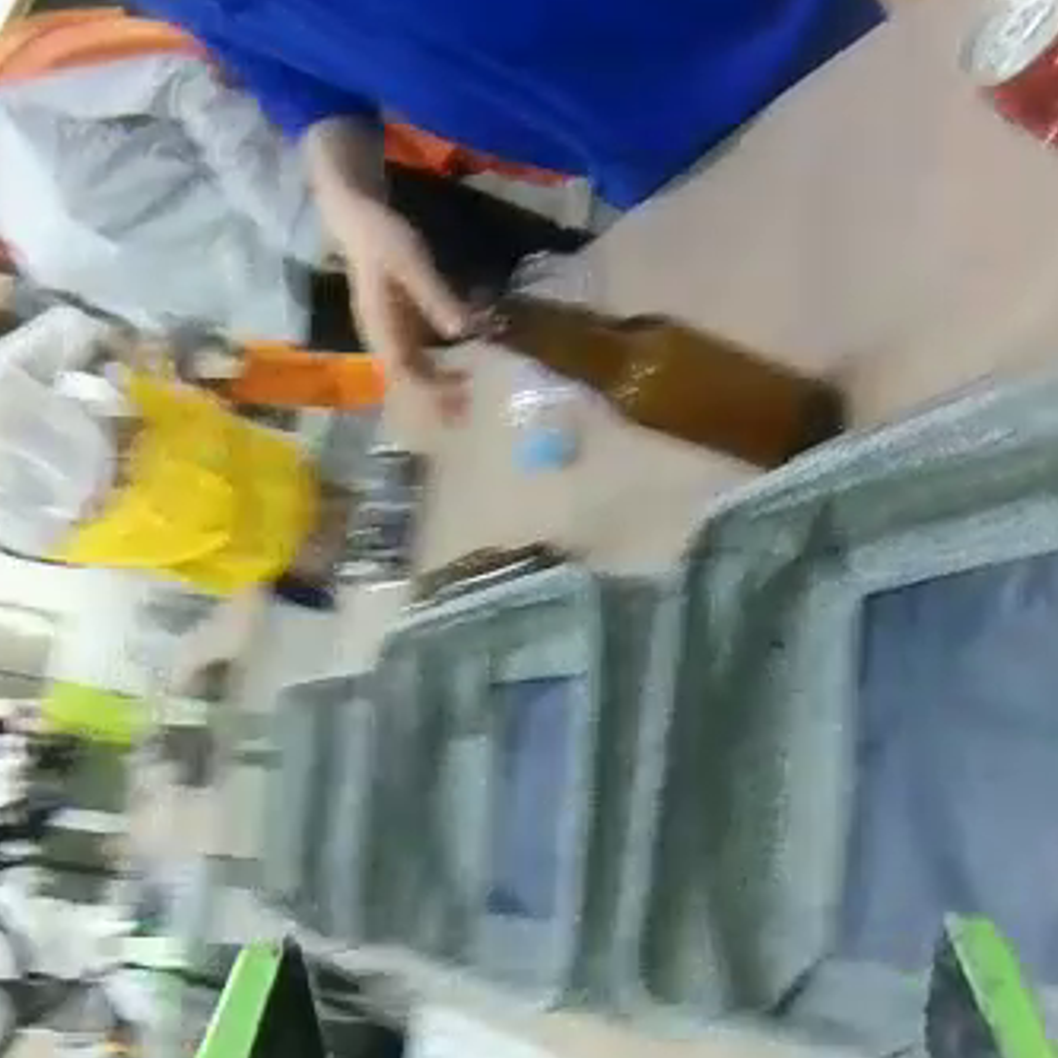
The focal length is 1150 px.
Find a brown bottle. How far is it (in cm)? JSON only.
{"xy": [675, 379], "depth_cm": 51.2}
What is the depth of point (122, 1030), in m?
2.684
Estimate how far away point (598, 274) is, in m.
0.851
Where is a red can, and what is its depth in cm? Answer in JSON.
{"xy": [1037, 58], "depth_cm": 30.2}
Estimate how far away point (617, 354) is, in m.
0.505
